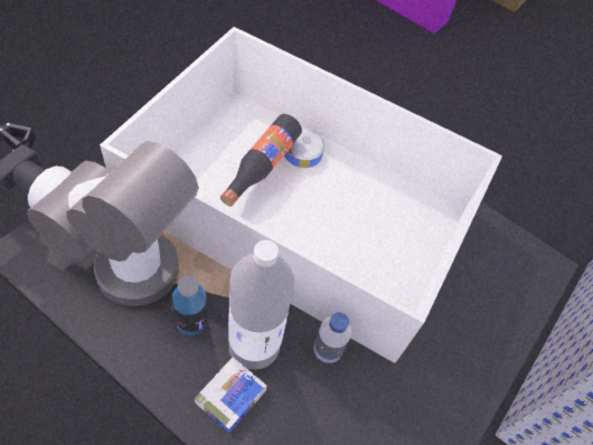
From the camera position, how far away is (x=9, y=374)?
5.818ft

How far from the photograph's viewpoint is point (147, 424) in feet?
5.678

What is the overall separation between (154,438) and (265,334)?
1.085 meters

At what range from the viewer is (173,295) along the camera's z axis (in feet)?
2.901

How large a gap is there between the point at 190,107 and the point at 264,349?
540mm

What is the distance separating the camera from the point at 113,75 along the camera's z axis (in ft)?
8.353

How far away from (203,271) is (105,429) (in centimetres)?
95.6

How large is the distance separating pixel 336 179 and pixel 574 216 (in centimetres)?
164.7

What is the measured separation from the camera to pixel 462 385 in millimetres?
958

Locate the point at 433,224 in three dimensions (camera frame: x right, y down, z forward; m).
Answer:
(0.282, 0.004, 1.141)

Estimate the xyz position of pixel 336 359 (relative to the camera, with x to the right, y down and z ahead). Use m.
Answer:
(0.067, 0.232, 0.949)

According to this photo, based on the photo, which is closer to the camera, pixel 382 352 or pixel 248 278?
pixel 248 278

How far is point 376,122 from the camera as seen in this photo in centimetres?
113.3

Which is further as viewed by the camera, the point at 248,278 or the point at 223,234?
the point at 223,234

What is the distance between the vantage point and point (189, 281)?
2.827 ft

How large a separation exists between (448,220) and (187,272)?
536 mm

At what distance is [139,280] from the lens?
3.146 ft

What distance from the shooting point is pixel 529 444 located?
171.4cm

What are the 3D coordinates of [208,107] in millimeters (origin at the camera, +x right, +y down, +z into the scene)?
(-190, -249, 1221)

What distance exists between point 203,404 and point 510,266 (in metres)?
0.649
